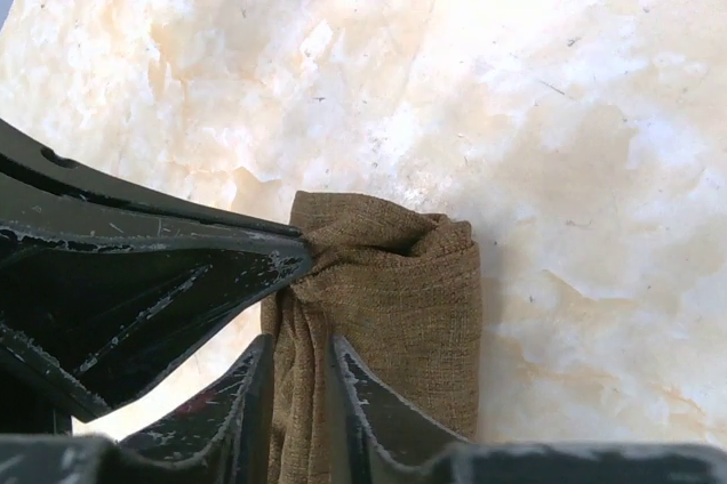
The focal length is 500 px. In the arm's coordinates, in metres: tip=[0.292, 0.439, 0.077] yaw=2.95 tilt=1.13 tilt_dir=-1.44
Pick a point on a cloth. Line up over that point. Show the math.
Cloth: at (389, 293)
Spot straight below the gripper: (382, 348)
Error right in the image ~ 0.017 m
Error up in the image ~ 0.017 m
Image right, in the arm's axes = (cos(yaw), sin(yaw)) = (cos(2.95), sin(2.95)) = (-0.982, 0.190)
Image up, in the arm's axes = (-sin(yaw), cos(yaw)) = (-0.190, -0.982)
Move = error right * image right + error up * image up = 0.017 * (-0.982, 0.190) + 0.017 * (-0.190, -0.982) = (-0.020, -0.013) m
Target = tip + move = (0.292, 0.439) + (-0.020, -0.013) = (0.272, 0.426) m
Length of the move = sqrt((-0.020)**2 + (-0.013)**2) = 0.024 m
Lined up to begin with (within 0.02 m)? 0.024 >= 0.02, so no
